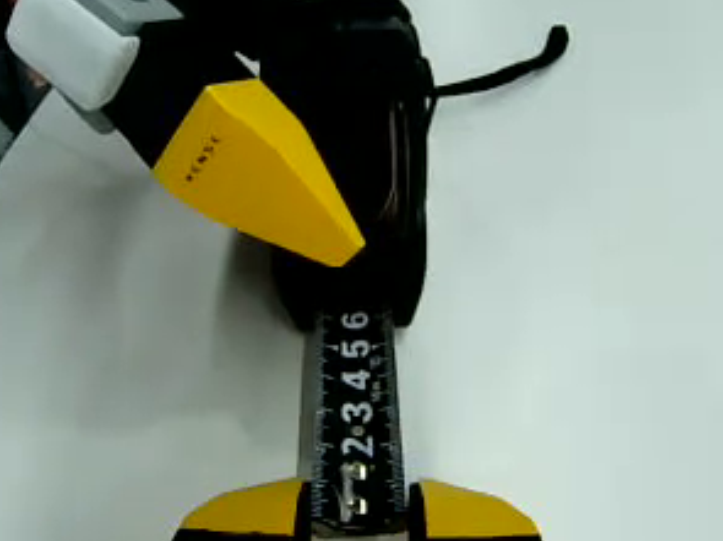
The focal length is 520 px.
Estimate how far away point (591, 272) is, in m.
0.177
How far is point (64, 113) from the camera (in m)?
0.275
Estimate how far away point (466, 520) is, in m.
0.085
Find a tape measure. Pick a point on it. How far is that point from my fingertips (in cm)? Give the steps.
Where the fingertips would meet: at (379, 459), depth ≈ 12.5 cm
Tape measure: at (359, 451), depth ≈ 11.5 cm
Ahead = object depth − fingertip depth = 11.5 − 12.5 = -1.0 cm
Right of the fingertips ≈ -0.5 cm
Down from the fingertips ≈ -0.7 cm
Total distance = √(ahead² + right² + down²) = √((-1.0)² + (-0.5)² + (-0.7)²) = 1.3 cm
